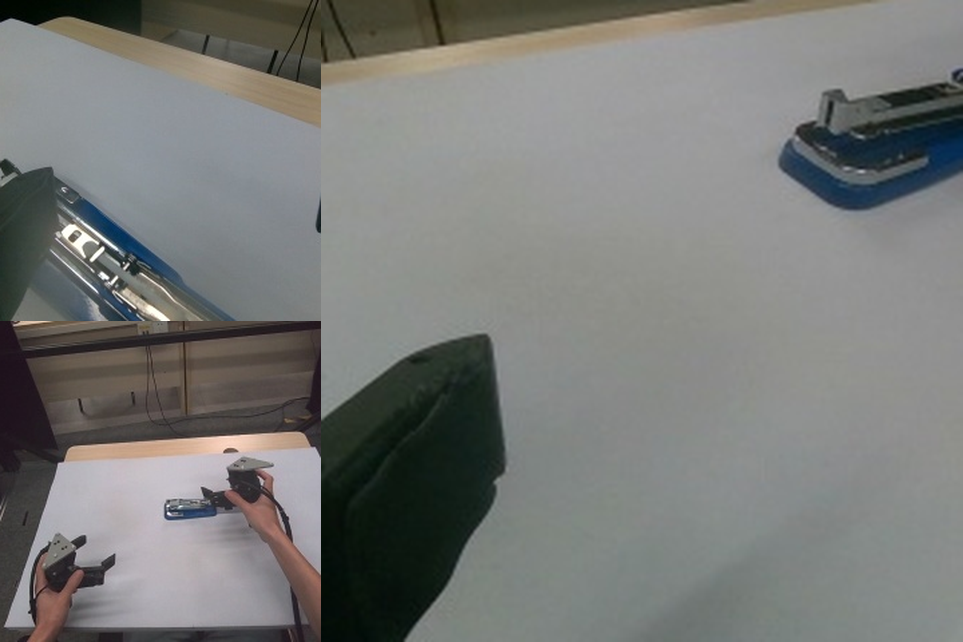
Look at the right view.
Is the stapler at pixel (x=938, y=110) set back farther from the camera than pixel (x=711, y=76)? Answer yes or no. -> no
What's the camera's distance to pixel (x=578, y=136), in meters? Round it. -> 0.32 meters
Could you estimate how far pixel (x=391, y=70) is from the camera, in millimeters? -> 437 millimeters
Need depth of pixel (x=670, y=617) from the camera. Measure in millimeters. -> 146 millimeters
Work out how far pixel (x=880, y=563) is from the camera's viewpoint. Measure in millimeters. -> 152 millimeters
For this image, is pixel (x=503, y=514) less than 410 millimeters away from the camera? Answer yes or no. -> yes
